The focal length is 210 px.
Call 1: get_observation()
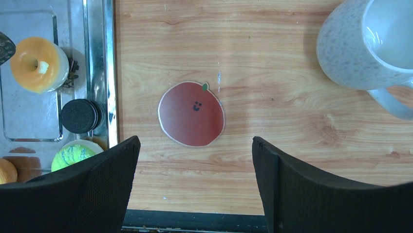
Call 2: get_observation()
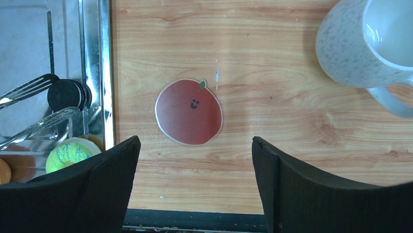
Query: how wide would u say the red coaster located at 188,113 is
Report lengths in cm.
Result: About 8.3 centimeters across.
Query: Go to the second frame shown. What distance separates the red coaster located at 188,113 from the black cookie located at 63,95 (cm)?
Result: I'd say 16.5 centimeters.
